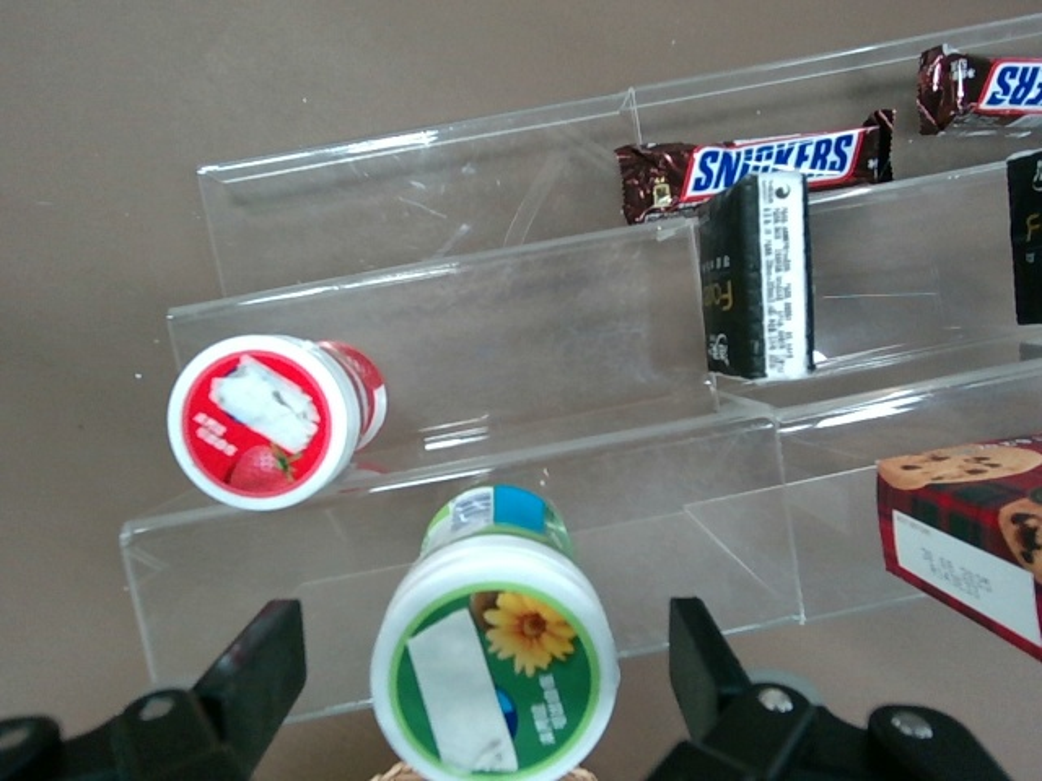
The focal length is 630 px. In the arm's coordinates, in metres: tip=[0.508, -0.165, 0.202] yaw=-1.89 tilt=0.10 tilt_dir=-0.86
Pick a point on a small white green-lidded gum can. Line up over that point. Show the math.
Small white green-lidded gum can: pixel (494, 659)
Where the gripper would land: (489, 606)
Error right in the image ~ 0.002 m
Error up in the image ~ -0.003 m
Image right, in the arm's axes = (cos(yaw), sin(yaw)) = (cos(-1.89), sin(-1.89)) = (-0.314, -0.949)
Image up, in the arm's axes = (-sin(yaw), cos(yaw)) = (0.949, -0.314)
Move = error right * image right + error up * image up = 0.002 * (-0.314, -0.949) + (-0.003) * (0.949, -0.314) = (-0.003, -0.001) m
Goal = tip + move = (0.508, -0.165) + (-0.003, -0.001) = (0.505, -0.166) m
Length of the move = sqrt((-0.003)**2 + (-0.001)**2) = 0.003 m
Lined up before moving (within 0.02 m)? 0.003 < 0.02, so yes
